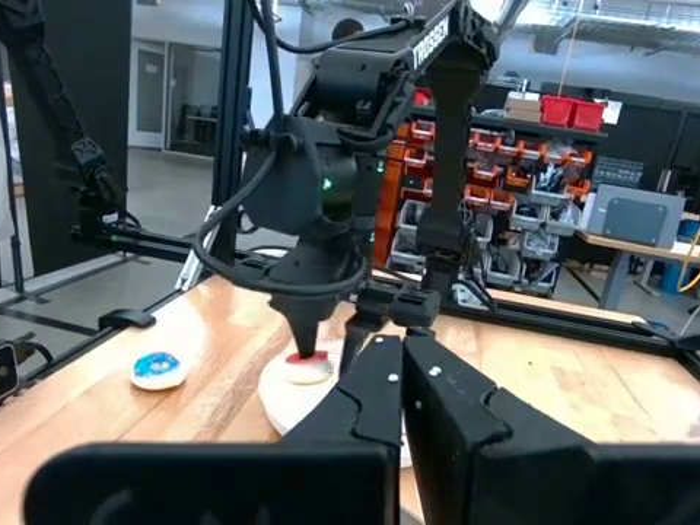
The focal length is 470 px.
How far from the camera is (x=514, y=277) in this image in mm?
2251

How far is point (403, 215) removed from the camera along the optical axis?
2270mm

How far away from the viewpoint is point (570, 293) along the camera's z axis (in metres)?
3.21

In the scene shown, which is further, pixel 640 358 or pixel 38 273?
pixel 38 273

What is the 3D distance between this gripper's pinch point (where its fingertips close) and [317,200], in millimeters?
203

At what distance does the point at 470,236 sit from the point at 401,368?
64.3cm

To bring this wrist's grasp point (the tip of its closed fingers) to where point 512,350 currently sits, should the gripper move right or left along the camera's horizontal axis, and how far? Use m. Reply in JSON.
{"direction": "right", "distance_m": 0.209}

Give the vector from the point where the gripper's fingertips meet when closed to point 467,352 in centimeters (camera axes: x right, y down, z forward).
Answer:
(14.2, 9.8, 50.5)

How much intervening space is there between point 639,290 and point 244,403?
386.6cm

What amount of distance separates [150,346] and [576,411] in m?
0.47

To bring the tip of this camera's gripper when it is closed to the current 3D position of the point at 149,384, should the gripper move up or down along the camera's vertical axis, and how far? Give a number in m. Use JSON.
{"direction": "down", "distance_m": 0.093}

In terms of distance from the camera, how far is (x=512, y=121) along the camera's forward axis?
2.12m

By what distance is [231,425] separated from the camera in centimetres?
41.0

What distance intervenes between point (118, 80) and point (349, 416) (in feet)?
10.93

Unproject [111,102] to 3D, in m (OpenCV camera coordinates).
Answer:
(-1.438, -0.964, 2.849)

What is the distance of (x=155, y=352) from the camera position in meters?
0.47

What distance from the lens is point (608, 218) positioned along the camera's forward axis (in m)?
2.11

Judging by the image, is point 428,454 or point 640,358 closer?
point 428,454

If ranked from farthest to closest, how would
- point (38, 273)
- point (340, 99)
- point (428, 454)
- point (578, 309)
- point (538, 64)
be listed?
point (538, 64) → point (38, 273) → point (578, 309) → point (340, 99) → point (428, 454)

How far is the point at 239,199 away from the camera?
310mm

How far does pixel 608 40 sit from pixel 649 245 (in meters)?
2.74

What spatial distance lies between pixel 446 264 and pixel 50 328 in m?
2.16

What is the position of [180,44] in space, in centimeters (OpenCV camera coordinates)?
(-157.8, -202.6, 438.6)

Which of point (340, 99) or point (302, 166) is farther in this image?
point (340, 99)

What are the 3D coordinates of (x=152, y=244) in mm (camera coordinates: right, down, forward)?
(-354, -33, 849)

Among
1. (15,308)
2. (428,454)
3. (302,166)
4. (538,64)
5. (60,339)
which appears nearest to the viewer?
(428,454)

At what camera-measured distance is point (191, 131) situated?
450.0cm
